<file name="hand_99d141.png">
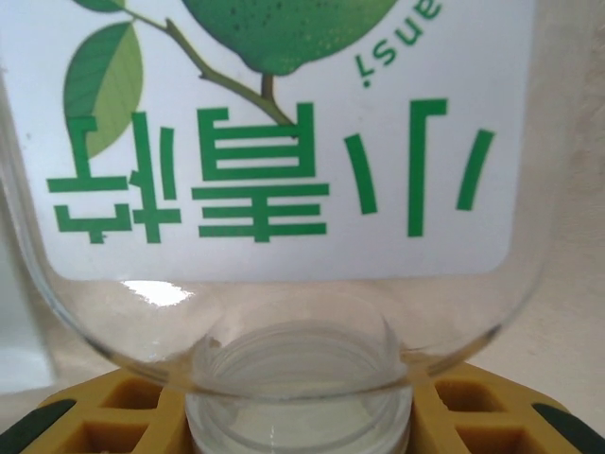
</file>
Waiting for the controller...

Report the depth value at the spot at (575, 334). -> roughly 144 millimeters
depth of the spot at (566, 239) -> roughly 138 millimeters
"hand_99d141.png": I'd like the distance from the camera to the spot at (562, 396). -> roughly 148 millimeters
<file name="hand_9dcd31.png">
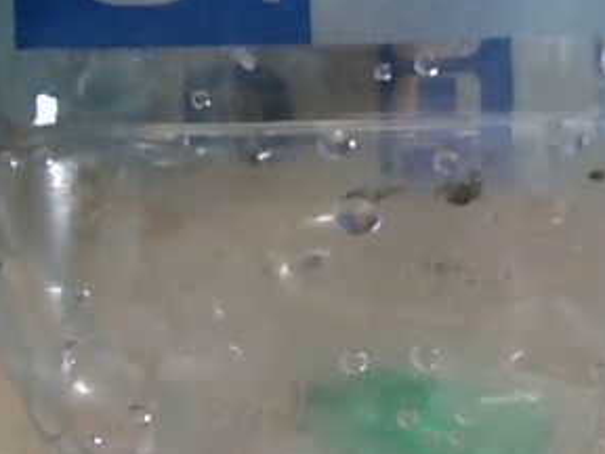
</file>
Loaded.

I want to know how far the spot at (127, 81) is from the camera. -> roughly 77 millimeters
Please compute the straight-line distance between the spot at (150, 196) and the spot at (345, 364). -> roughly 23 millimeters
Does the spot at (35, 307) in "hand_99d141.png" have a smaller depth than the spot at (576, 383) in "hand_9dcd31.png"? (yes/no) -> no
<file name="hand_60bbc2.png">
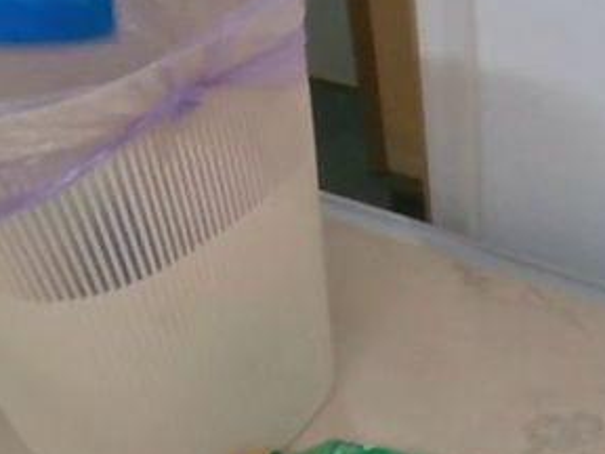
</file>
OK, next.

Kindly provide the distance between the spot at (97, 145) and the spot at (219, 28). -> roughly 85 millimeters
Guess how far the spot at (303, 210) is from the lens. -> roughly 527 millimeters
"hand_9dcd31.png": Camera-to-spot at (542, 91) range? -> roughly 76 millimeters
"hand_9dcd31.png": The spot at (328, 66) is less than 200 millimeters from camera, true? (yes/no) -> yes
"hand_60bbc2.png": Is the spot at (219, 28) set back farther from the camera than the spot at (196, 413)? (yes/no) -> no
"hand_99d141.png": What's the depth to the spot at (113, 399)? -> roughly 66 millimeters
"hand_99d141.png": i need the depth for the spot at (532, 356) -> roughly 146 millimeters
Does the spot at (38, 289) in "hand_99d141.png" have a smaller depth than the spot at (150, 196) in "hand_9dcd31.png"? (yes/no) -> no
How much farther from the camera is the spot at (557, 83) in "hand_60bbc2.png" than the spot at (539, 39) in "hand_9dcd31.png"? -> 635 millimeters
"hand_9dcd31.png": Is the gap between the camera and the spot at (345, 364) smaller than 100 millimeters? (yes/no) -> yes
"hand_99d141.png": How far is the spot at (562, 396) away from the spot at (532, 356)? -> roughly 22 millimeters
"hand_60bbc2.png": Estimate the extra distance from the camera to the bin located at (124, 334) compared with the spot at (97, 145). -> roughly 61 millimeters
